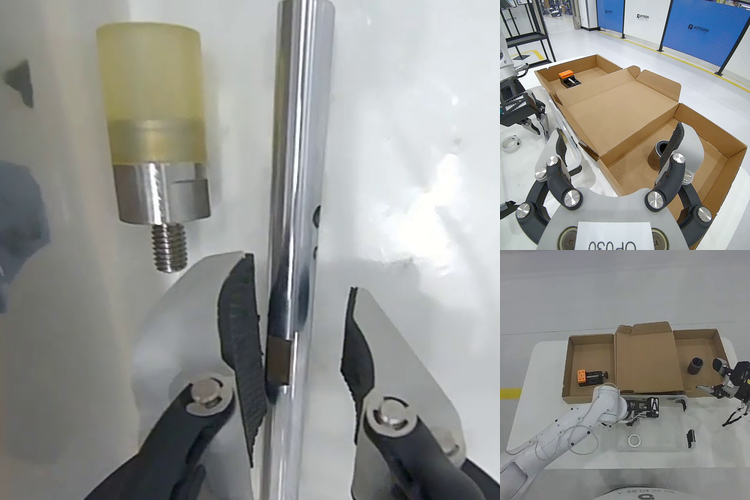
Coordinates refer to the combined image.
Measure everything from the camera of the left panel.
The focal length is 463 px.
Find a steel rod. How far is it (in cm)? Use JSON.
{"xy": [299, 150], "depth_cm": 11.8}
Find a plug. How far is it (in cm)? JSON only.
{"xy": [150, 121], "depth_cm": 10.7}
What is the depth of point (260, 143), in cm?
12.6
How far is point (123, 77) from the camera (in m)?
0.105
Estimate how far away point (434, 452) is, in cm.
8.2
